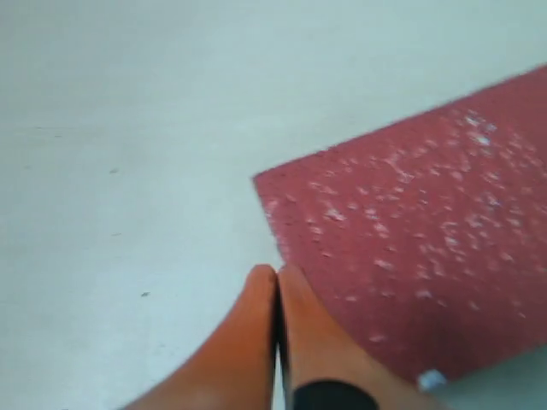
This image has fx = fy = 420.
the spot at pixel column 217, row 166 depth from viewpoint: 0.289 metres.
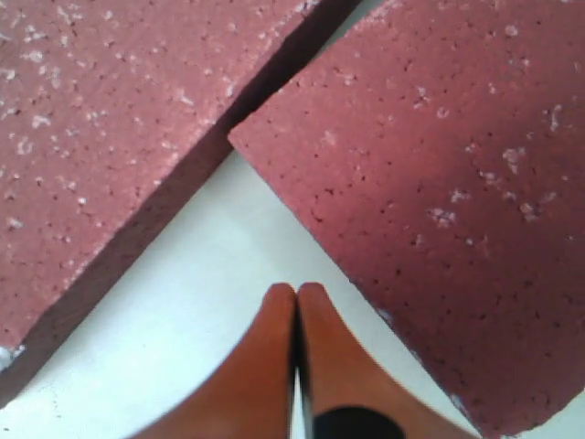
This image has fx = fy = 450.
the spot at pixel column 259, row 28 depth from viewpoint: 0.125 metres.
